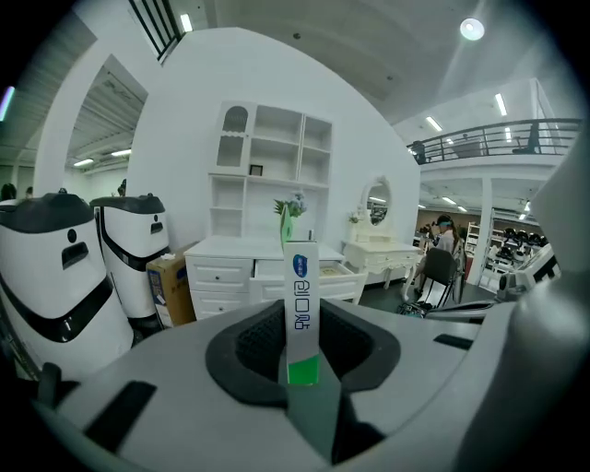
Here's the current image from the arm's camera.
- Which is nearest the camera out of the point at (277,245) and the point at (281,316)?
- the point at (281,316)
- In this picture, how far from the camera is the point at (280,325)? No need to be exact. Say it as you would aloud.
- ninety-one millimetres
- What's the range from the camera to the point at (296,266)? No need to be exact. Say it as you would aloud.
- ninety-seven millimetres
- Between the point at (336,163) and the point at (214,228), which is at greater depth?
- the point at (336,163)
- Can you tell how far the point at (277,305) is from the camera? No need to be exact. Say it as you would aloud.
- ninety-four millimetres
